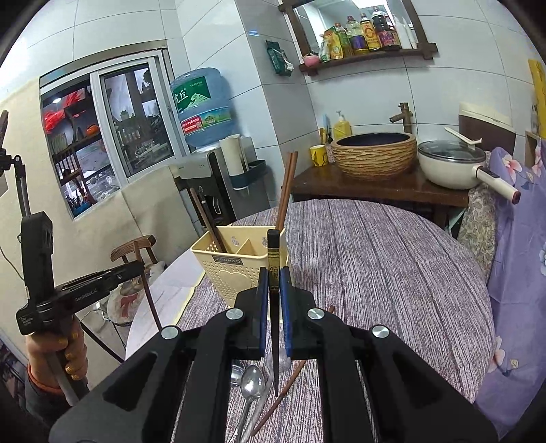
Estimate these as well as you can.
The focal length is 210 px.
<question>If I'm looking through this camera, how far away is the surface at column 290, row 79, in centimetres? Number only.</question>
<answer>93.1</answer>
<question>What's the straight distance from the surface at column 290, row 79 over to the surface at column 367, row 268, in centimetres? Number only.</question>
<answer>101.0</answer>
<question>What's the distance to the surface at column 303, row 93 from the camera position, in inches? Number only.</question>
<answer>40.4</answer>
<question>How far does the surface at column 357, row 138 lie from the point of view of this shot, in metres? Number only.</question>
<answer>0.922</answer>
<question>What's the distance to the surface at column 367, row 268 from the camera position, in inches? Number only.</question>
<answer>14.8</answer>
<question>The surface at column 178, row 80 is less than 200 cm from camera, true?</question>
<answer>Yes</answer>
